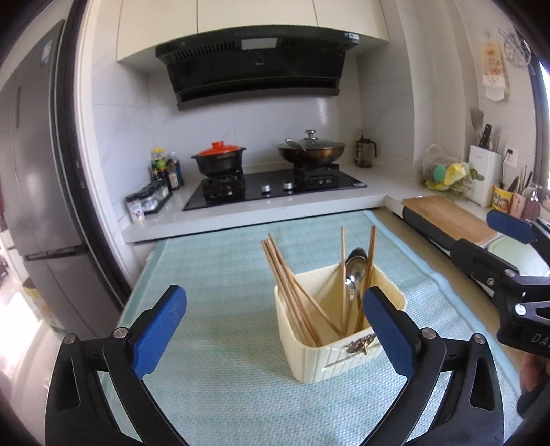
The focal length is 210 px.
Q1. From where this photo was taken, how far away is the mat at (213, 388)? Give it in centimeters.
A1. 25.7 centimeters, roughly.

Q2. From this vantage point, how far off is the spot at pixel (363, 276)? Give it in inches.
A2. Its depth is about 12.1 inches.

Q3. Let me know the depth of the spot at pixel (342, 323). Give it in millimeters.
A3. Looks like 293 millimeters.

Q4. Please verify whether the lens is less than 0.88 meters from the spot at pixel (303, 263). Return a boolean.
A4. True

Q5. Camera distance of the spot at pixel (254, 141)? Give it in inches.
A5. Roughly 44.9 inches from the viewpoint.

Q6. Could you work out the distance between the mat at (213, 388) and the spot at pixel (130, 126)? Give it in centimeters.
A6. 103.5 centimeters

